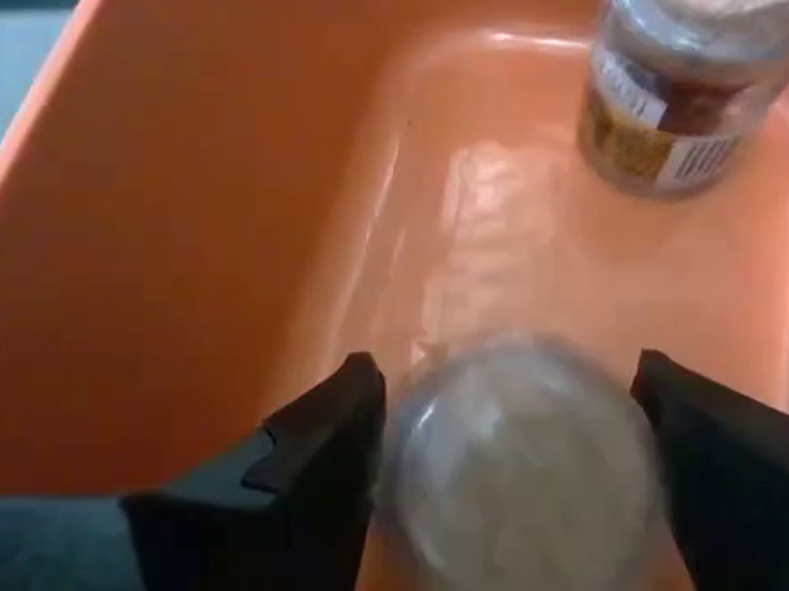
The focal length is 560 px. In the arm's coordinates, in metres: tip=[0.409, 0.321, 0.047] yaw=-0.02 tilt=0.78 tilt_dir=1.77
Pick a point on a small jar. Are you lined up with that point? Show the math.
Small jar: at (519, 461)
Where the gripper would land, going straight down: (506, 384)
Gap right in the image ≈ 0.003 m
Gap up in the image ≈ -0.015 m
Image right, in the arm's axes = (cos(yaw), sin(yaw)) = (cos(-0.02), sin(-0.02)) = (1.000, -0.020)
Image up, in the arm's axes = (-sin(yaw), cos(yaw)) = (0.020, 1.000)
Move = gap right · image right + gap up · image up = 0.003 · (1.000, -0.020) + (-0.015) · (0.020, 1.000) = (0.003, -0.015) m
Target = tip + move = (0.409, 0.321) + (0.003, -0.015) = (0.412, 0.306) m
Distance to move = √(0.003² + (-0.015)²) = 0.015 m
Lined up (within 0.02 m)? 0.015 < 0.02, so yes
